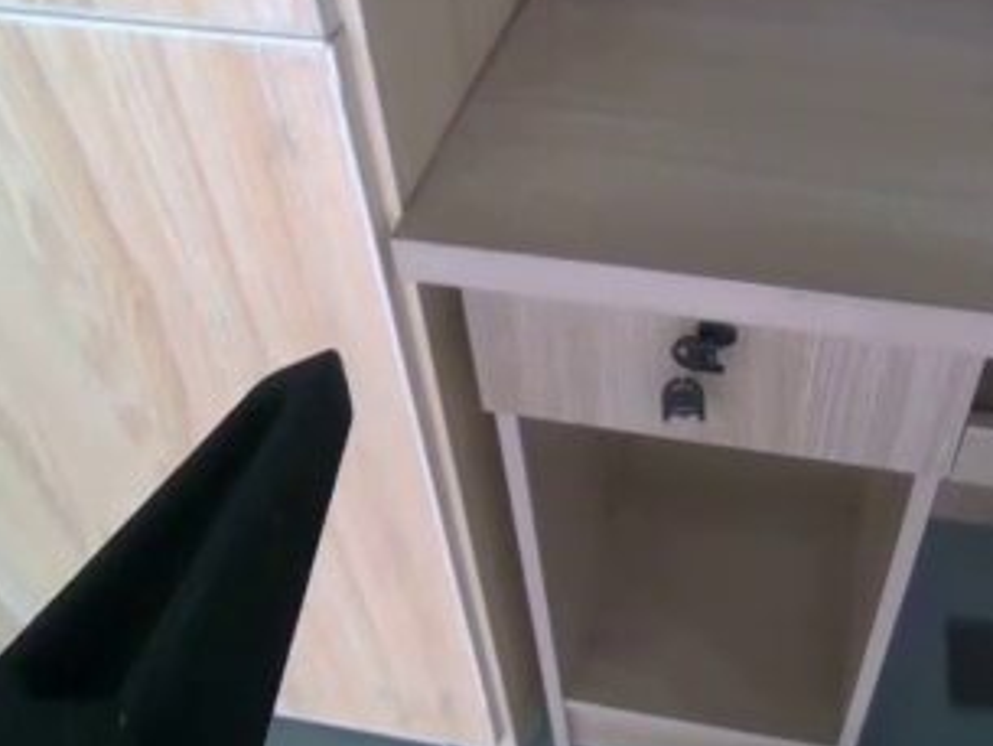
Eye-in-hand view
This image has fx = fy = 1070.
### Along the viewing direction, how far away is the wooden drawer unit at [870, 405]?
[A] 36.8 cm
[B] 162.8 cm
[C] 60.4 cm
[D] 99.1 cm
[C]

